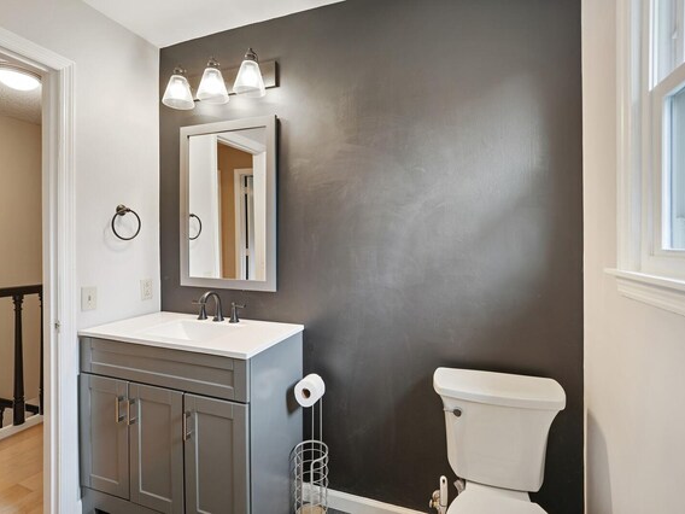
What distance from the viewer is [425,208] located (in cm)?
160

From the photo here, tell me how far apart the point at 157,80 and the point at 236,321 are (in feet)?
5.01

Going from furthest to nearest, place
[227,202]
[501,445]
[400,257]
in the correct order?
[227,202], [400,257], [501,445]

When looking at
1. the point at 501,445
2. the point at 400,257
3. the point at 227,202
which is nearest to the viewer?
the point at 501,445

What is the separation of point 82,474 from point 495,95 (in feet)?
8.35

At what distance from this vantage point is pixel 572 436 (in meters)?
1.42

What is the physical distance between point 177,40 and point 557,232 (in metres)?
2.23

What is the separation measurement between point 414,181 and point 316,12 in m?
1.00

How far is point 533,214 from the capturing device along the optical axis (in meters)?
1.45

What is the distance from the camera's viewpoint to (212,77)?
1841 millimetres

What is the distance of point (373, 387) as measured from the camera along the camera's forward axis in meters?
1.68

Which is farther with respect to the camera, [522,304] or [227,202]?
[227,202]

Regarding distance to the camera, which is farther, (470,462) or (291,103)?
(291,103)

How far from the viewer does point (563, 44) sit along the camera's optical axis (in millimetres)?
1398

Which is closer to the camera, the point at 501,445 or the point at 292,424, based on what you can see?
the point at 501,445

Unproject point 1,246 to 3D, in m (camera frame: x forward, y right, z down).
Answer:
(3.08, -2.92, -0.09)

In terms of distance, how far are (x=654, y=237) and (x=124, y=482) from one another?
219 centimetres

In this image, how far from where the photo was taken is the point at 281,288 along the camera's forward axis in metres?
1.86

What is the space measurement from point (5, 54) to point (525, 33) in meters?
2.13

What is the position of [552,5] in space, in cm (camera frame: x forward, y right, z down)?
(141, 84, -100)

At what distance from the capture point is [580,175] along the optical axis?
1.38 m

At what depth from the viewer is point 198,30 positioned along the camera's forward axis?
1971 mm

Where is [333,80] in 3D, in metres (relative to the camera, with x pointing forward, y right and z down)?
(1.74, -0.04, -0.86)
